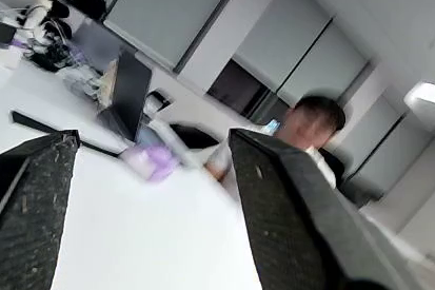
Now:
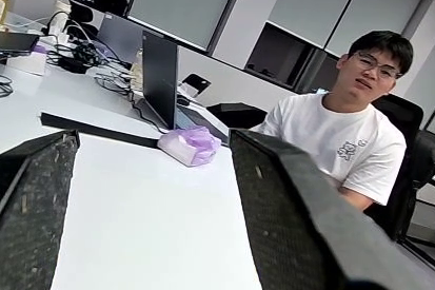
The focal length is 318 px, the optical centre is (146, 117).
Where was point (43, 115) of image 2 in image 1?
[13, 113]
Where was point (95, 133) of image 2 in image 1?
hidden
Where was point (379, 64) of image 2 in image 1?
[319, 119]
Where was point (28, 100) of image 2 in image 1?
[0, 95]
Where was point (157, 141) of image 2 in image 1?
[119, 155]
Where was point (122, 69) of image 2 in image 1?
[91, 75]
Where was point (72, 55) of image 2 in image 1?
[44, 52]
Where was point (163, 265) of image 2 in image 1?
[111, 274]
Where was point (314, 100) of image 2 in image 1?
hidden
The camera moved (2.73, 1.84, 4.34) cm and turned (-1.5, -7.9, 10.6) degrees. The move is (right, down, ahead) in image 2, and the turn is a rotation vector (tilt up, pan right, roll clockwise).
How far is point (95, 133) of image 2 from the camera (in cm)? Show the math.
In image 1: hidden, so can't triangulate
Depth ≈ 64.2 cm
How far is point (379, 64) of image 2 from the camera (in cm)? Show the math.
In image 1: (319, 119)
Lens distortion: small
Corrected for the turn = (319, 119) rotated by (1.5, 7.9, -10.6) degrees = (377, 71)
Disparity in y = 71 - 64 = 7 px, too small to triangulate
Depth ≈ 101.5 cm
